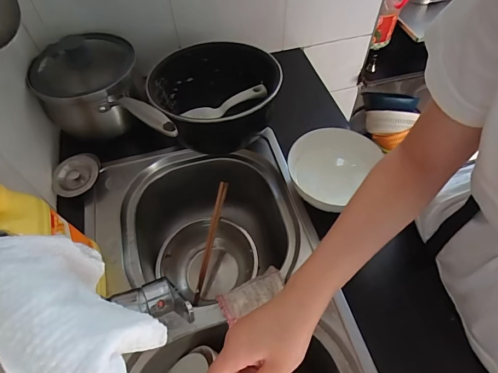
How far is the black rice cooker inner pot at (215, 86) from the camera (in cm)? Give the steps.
Endpoints: (145, 86), (281, 86)
Real size ≈ 25.6 cm
Apparent size = 281 - 145 = 136 px
Focal length ≈ 340 px
Depth = focal length × real size / apparent size = 340 × 25.6 / 136 = 64.0 cm
